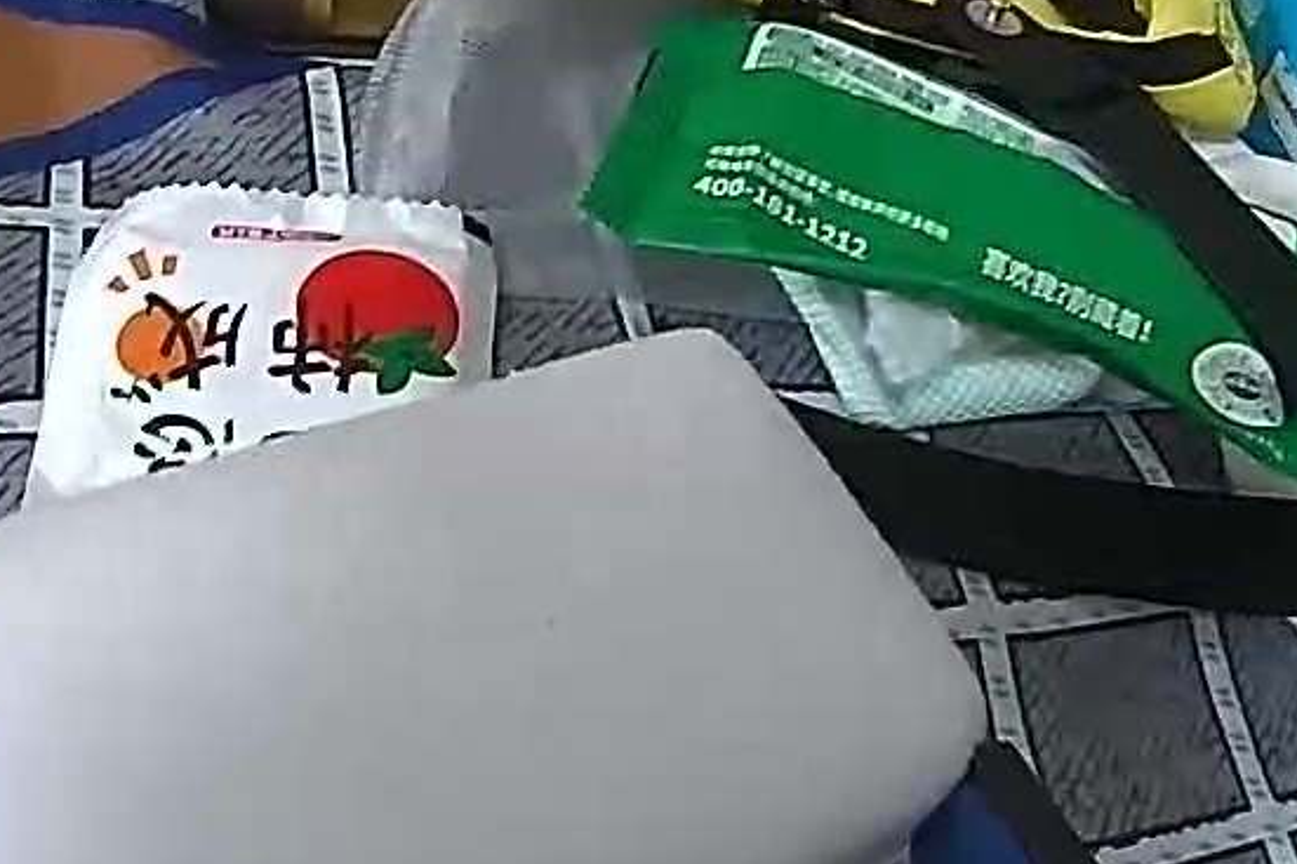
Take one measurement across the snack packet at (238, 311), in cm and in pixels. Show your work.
True span ≈ 6.4 cm
Edge pixels: (49, 359), (487, 249)
Apparent span = √((487 - 49)² + (359 - 249)²) = 452 px
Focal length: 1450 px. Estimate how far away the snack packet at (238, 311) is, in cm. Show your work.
Distance from the camera = focal length · true span / apparent span = 1450 · 6.4 / 452 = 20.5 cm
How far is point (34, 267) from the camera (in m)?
0.209
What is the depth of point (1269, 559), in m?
0.194
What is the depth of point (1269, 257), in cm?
20.1
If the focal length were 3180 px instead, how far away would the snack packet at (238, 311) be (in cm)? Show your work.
Distance from the camera = focal length · true span / apparent span = 3180 · 6.4 / 452 = 45.0 cm
